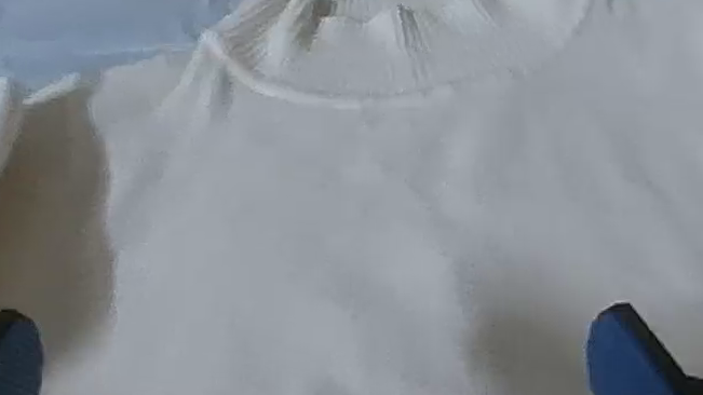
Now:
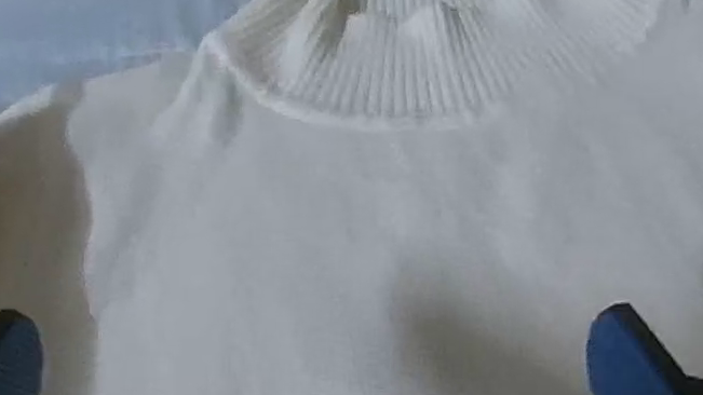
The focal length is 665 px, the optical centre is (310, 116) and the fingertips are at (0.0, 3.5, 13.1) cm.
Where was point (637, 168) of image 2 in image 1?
[564, 139]
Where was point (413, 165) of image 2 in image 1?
[375, 136]
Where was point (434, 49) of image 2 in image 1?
[393, 42]
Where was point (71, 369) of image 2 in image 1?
[93, 305]
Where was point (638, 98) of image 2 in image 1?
[565, 82]
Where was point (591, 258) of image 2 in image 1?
[528, 213]
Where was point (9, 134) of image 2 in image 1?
[41, 111]
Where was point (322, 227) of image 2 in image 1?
[301, 185]
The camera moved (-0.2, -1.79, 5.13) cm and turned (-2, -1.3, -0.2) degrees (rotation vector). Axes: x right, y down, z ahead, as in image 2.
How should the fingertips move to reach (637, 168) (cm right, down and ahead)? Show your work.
In image 1: (564, 139)
Lens distortion: too large to triangulate
Estimated depth ~ 20.2 cm
Right of the camera ~ 10.9 cm
Down from the camera ~ 1.8 cm
From the fingertips = (right, down, depth) - fingertips = (10.9, 1.8, 20.2) - (0.0, 3.5, 13.1) = (10.9, -1.7, 7.1) cm
Is that point where the fingertips would close? no
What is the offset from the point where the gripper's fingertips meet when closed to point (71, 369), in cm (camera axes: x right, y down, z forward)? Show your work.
In image 1: (93, 305)
Lens distortion: too large to triangulate
Estimated depth ~ 17.8 cm
Right of the camera ~ -7.1 cm
Down from the camera ~ 7.5 cm
From the fingertips = (right, down, depth) - fingertips = (-7.1, 7.5, 17.8) - (0.0, 3.5, 13.1) = (-7.1, 4.0, 4.7) cm
Is that point where the fingertips would close? no
